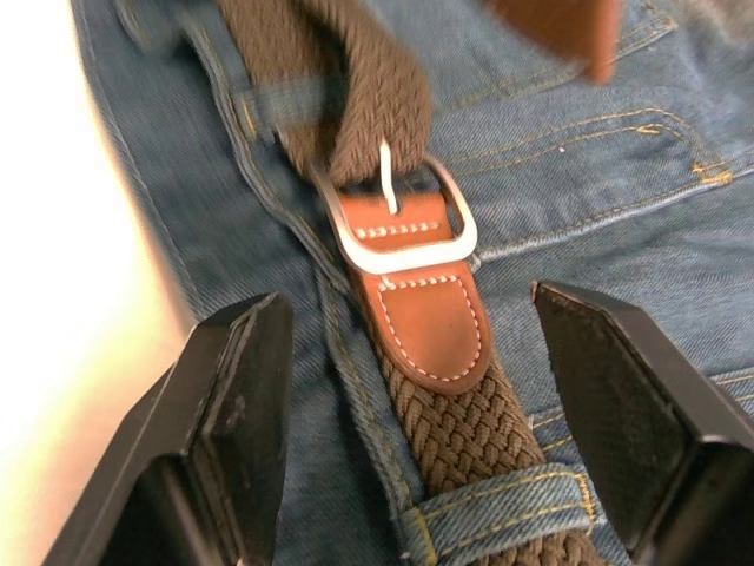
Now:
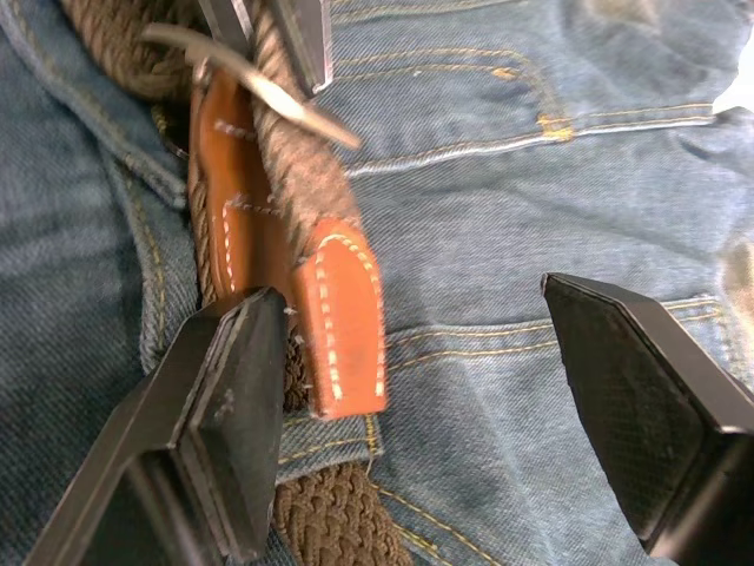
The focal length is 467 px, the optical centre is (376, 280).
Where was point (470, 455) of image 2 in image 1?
hidden
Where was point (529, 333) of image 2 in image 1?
hidden
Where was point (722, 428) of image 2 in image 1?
on the gripper
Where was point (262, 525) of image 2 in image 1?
on the gripper
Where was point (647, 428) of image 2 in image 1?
on the gripper
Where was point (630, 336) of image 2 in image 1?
on the gripper
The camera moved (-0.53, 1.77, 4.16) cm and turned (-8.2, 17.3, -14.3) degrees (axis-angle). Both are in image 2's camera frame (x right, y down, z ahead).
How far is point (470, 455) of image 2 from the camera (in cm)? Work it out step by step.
Match in image 1: hidden, so can't triangulate
Estimated depth ≈ 12.1 cm
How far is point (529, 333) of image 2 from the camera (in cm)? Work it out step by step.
Match in image 1: hidden, so can't triangulate
Estimated depth ≈ 14.7 cm
